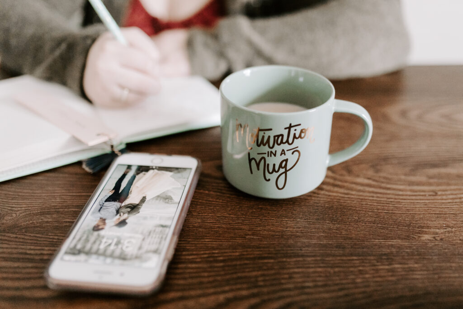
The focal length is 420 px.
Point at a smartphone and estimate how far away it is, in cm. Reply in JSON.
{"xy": [127, 226], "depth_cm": 29.4}
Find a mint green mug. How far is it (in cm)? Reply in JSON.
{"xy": [281, 130], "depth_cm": 29.9}
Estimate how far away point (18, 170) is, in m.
0.357
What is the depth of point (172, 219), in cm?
30.2
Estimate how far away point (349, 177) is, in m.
0.362
